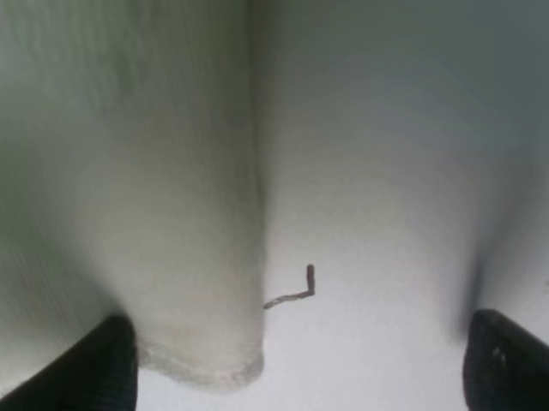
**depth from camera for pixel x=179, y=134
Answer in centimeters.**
Pixel x=179, y=134 lies at roughly 10.3 centimeters from the camera.

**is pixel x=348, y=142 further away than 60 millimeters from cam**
Yes.

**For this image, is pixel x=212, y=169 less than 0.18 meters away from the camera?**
Yes.

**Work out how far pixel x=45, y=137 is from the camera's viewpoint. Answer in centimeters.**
The distance between the lens and pixel x=45, y=137 is 10.2 centimeters.

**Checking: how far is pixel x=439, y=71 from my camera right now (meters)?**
The distance from the camera to pixel x=439, y=71 is 0.104 meters.

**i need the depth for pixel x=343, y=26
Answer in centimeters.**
In camera coordinates, pixel x=343, y=26 has a depth of 9.9 centimeters.

